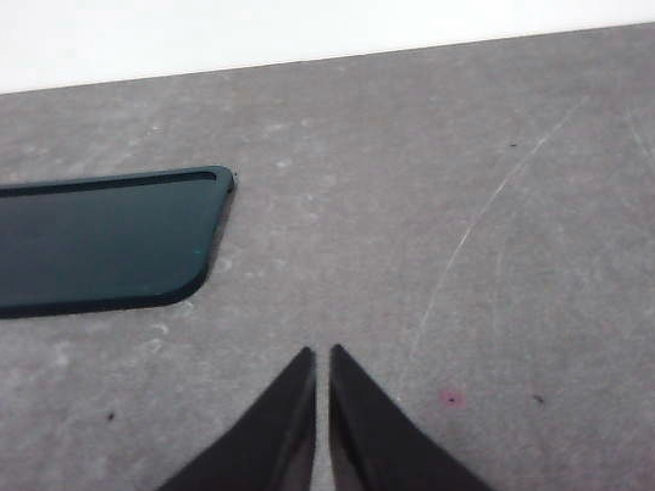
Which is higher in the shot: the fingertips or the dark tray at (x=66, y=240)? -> the dark tray at (x=66, y=240)
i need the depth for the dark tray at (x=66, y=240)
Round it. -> 39 cm
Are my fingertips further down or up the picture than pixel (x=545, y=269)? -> down
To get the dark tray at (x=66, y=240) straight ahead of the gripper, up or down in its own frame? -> down
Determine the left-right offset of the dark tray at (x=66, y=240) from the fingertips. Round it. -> left by 18 cm
